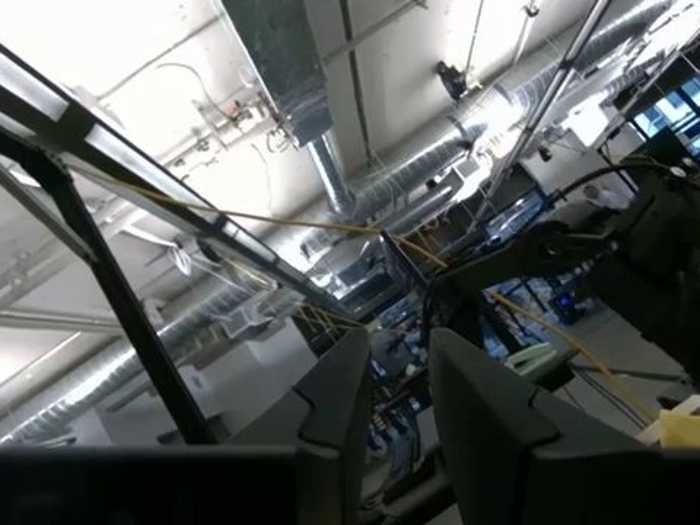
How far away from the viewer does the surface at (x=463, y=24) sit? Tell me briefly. About 3.91 metres from the camera.
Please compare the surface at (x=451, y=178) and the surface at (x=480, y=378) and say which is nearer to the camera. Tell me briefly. Should be the surface at (x=480, y=378).
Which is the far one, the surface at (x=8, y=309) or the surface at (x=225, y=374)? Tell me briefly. The farther one is the surface at (x=225, y=374).
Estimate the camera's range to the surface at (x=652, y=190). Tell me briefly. Looks like 0.40 metres.
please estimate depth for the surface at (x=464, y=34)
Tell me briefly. It's roughly 4.05 metres from the lens.
